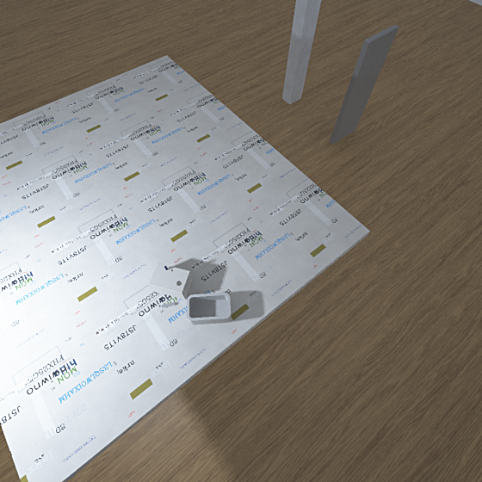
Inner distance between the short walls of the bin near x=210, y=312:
90 millimetres
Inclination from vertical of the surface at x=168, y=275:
89 degrees
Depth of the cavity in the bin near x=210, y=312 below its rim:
34 millimetres
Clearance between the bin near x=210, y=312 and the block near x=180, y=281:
15 millimetres
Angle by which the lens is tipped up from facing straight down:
29 degrees
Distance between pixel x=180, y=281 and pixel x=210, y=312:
105 millimetres
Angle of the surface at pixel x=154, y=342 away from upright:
90 degrees
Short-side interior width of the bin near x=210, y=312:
50 millimetres
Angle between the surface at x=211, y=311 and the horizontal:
0 degrees
